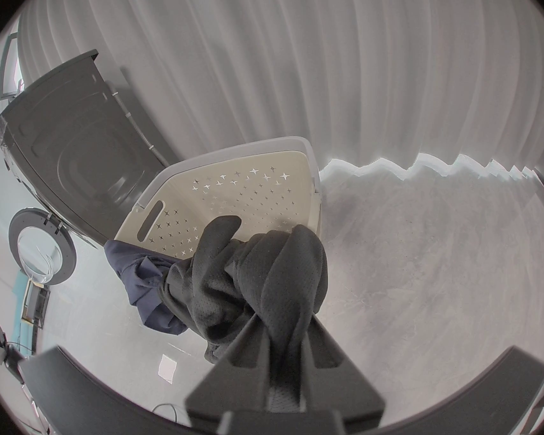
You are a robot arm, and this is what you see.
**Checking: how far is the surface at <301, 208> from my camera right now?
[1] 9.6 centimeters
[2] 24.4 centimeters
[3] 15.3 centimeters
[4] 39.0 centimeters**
[4]

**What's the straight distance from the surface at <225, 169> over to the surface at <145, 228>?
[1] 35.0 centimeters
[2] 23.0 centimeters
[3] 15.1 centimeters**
[2]

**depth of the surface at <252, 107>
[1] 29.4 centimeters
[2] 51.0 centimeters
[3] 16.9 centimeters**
[2]

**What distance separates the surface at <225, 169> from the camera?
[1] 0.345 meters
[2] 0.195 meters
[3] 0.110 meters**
[1]

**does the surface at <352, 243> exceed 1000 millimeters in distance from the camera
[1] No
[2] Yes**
[1]

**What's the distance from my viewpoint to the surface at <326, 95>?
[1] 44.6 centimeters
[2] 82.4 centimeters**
[1]

